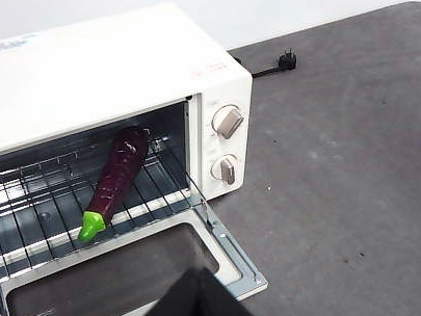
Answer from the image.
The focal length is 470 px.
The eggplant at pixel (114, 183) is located 42 cm from the end effector's fingertips.
